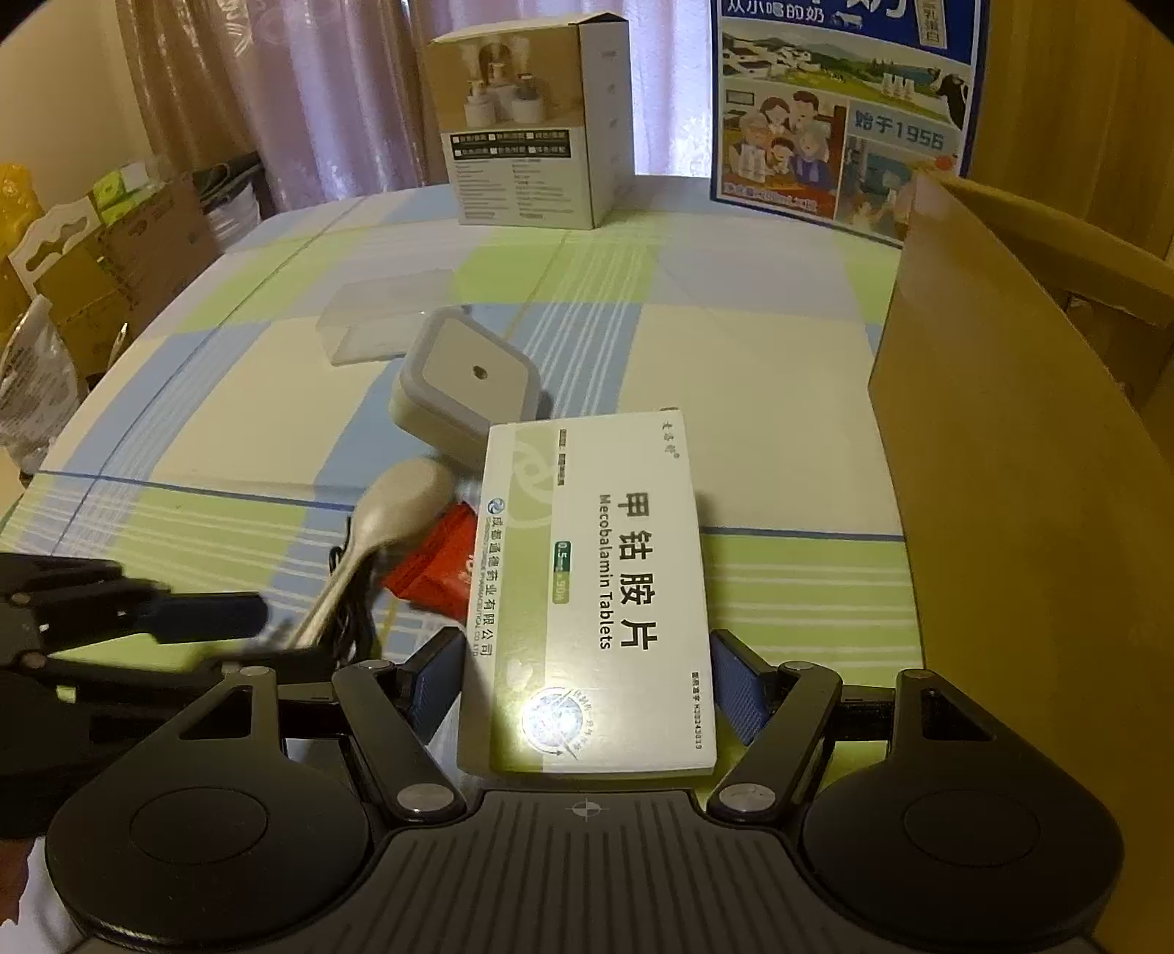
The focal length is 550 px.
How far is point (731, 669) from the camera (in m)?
0.117
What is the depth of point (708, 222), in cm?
40.8
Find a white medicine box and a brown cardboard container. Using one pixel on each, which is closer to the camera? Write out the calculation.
White medicine box: at (595, 588), depth: about 13.8 cm
Brown cardboard container: at (1028, 478), depth: about 10.8 cm
Depths: 10.8 < 13.8
Answer: brown cardboard container
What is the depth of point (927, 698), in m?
0.075
